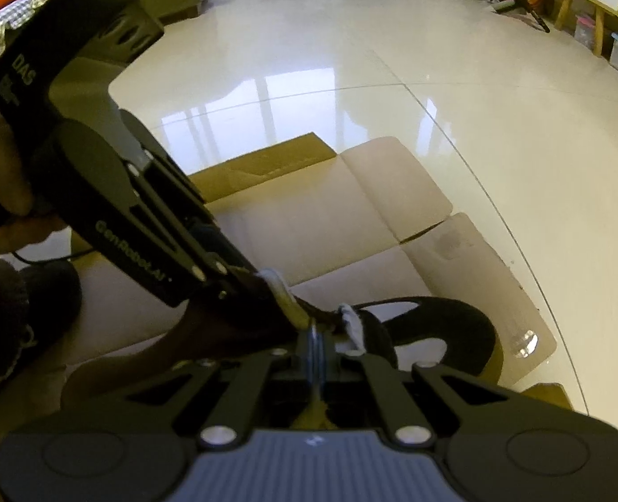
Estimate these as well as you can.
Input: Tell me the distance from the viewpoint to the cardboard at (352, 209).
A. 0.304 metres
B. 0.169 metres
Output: A. 0.304 metres
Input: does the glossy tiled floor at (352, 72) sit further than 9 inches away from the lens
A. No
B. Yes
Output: B. Yes
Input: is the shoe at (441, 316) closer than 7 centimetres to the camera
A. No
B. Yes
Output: A. No
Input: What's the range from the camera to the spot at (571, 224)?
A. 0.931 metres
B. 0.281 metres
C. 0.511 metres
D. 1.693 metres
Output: B. 0.281 metres
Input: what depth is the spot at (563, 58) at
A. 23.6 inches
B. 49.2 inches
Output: A. 23.6 inches
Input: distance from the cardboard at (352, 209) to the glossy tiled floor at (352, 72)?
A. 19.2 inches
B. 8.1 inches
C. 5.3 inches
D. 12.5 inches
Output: D. 12.5 inches
